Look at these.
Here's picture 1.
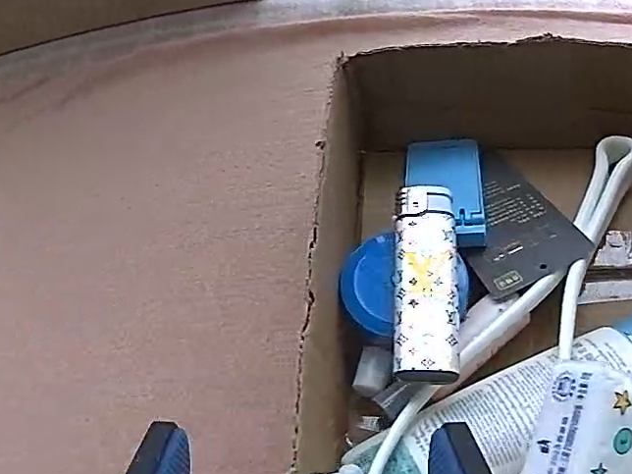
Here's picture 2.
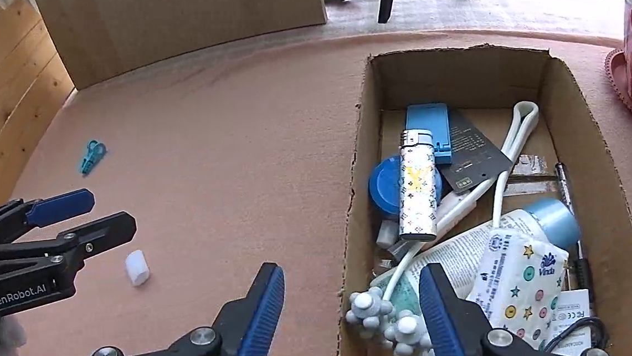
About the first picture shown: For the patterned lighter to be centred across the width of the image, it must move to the left.
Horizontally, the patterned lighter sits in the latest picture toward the right.
